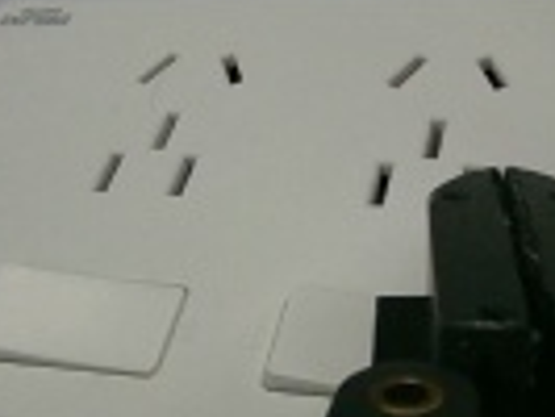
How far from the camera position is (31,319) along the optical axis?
0.428ft

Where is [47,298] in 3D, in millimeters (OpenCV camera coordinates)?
(-31, 12, 132)

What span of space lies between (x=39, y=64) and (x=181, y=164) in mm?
41

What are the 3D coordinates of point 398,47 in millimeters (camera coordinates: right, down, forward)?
(20, -26, 146)

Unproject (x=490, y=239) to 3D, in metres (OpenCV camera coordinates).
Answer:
(0.021, 0.003, 0.087)

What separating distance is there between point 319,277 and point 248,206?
0.018m

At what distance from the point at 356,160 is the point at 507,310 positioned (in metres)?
0.060

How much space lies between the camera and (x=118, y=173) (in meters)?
0.145

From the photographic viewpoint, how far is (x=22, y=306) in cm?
13.2

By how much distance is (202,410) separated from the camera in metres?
0.114

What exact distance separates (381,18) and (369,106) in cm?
2.1

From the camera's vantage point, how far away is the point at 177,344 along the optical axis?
12.1 centimetres

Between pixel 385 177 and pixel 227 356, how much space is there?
0.035 m

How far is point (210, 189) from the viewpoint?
137mm

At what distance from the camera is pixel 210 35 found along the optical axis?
0.527ft

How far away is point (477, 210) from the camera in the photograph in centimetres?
9.3

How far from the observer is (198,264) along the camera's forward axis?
0.422 ft
